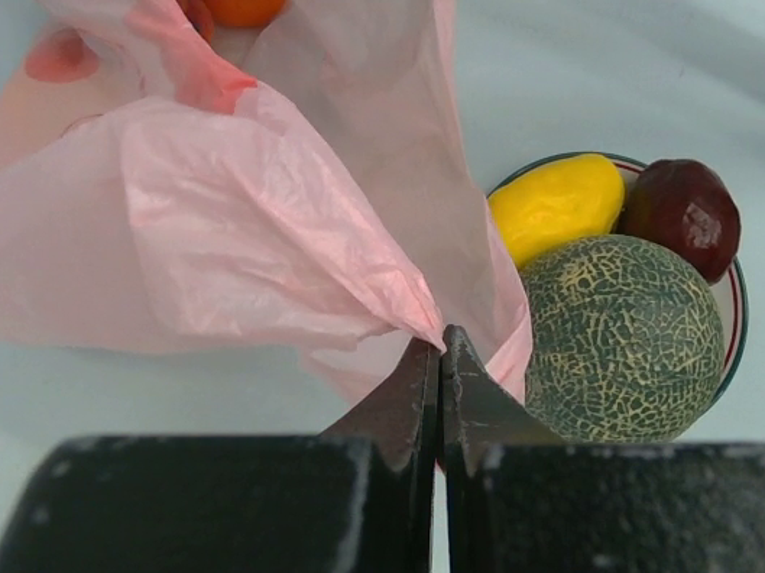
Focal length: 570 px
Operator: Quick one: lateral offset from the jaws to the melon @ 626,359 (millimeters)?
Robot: Right 85 millimeters
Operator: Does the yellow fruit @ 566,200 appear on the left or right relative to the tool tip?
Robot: Right
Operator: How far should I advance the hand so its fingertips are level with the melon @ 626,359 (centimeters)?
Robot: 5.3 centimeters
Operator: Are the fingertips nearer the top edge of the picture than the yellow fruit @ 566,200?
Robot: No
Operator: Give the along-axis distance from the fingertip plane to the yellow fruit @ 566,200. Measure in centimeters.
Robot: 17.3 centimeters
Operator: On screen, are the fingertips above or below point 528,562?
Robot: Above
